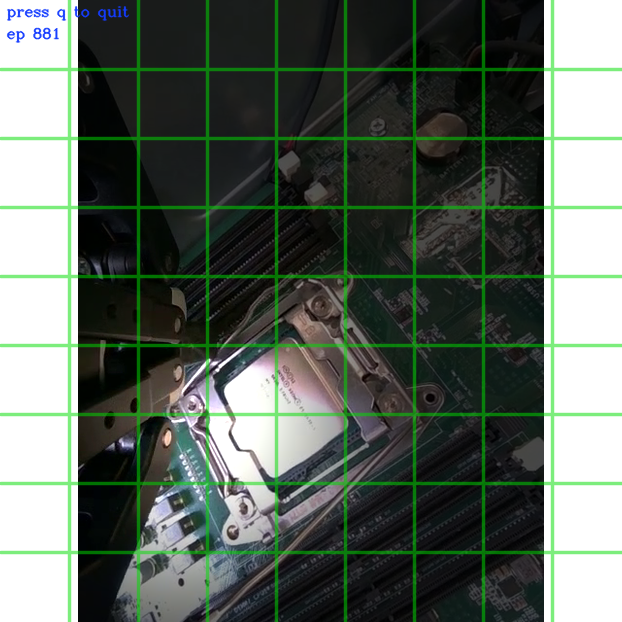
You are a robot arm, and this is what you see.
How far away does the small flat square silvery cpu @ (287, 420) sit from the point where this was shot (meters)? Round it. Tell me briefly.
Roughly 0.15 m from the viewpoint.

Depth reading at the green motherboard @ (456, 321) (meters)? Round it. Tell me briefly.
0.14 m from the camera.

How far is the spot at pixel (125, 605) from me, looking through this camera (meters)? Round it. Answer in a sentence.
It's about 0.16 m away.

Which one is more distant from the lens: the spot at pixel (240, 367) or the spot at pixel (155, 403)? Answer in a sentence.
I'd go with the spot at pixel (240, 367).

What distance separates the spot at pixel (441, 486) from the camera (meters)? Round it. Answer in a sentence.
That's 0.13 m.

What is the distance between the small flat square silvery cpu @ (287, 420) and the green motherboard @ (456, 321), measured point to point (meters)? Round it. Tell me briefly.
Around 0.07 m, point to point.

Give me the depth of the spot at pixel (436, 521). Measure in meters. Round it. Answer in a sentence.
The depth is 0.13 m.

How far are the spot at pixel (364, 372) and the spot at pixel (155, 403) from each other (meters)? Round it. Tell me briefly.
Roughly 0.07 m.

